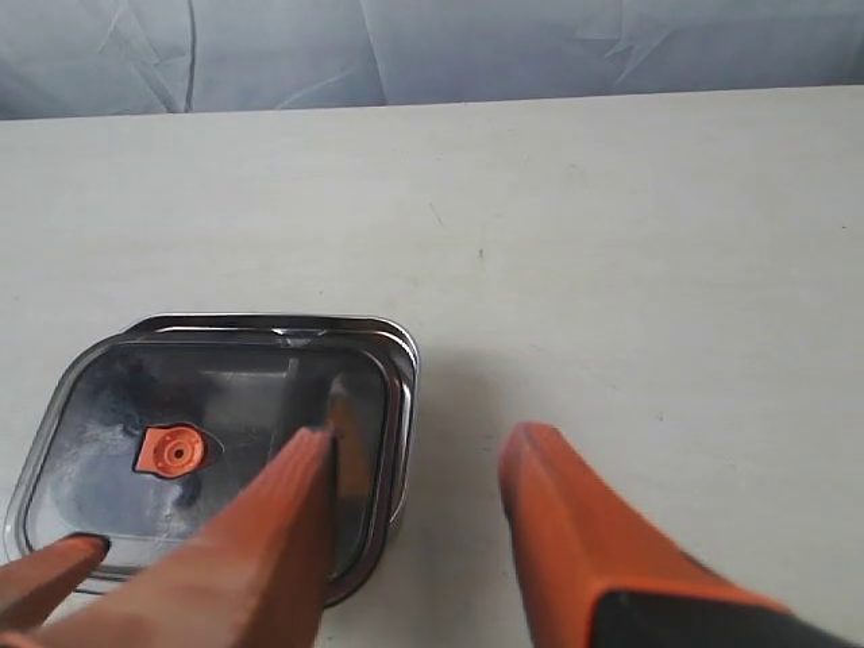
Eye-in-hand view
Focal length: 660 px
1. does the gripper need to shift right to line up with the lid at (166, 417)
no
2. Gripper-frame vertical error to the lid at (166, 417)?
down 14.1 cm
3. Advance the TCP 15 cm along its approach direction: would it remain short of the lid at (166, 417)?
yes
